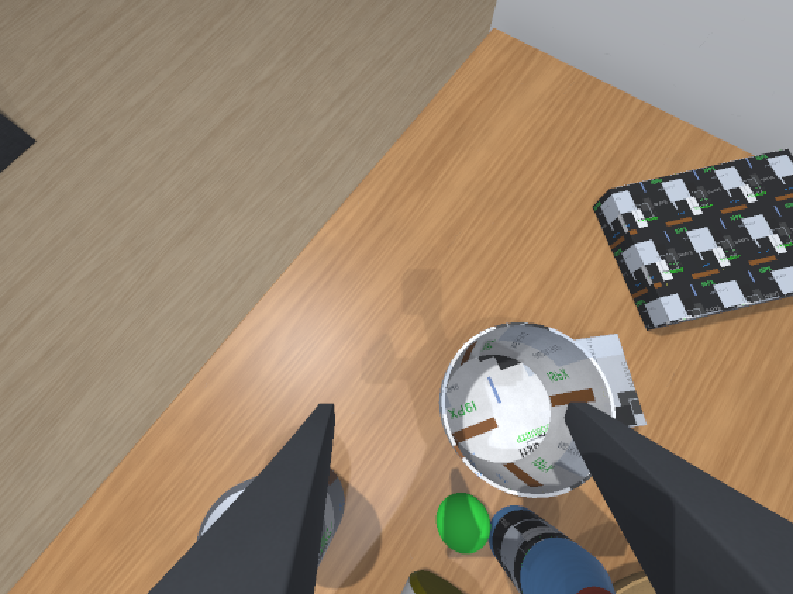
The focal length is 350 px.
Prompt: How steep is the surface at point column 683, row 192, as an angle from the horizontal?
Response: 0 degrees.

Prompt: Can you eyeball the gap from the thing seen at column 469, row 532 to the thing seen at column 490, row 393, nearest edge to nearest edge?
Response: 2.3 cm.

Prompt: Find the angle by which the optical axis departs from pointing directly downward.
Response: 19 degrees.

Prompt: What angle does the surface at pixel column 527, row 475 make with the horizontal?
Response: 82 degrees.

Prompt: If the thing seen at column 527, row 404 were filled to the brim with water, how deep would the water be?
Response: 7.7 cm.

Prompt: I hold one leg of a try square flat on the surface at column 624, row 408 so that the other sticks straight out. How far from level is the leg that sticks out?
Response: 90 degrees.

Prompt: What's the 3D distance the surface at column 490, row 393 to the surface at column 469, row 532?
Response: 11.6 cm.

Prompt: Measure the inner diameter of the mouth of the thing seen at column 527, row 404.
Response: 11.5 cm.

